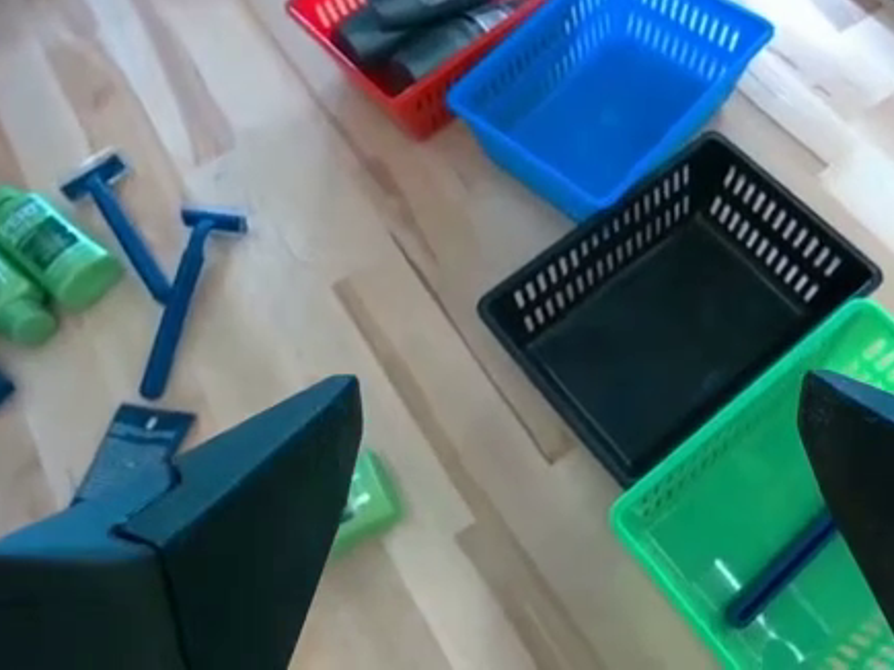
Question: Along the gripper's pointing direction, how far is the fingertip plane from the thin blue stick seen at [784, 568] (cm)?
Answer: 14.3

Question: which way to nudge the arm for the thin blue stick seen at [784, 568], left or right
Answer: right

